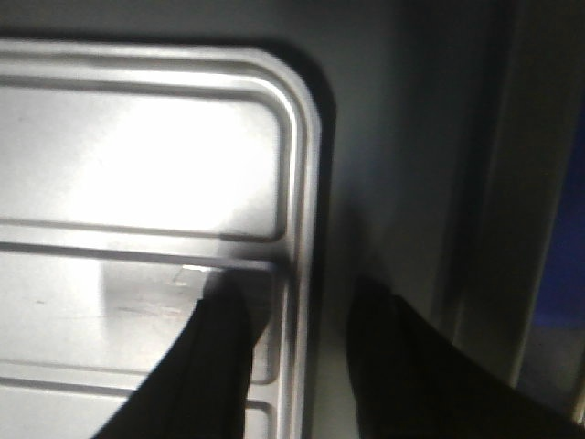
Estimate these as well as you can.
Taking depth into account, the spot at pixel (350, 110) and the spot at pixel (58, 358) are 4.3 in apart.
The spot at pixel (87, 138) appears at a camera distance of 4.5 in.
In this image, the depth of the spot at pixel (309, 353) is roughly 5.2 in.
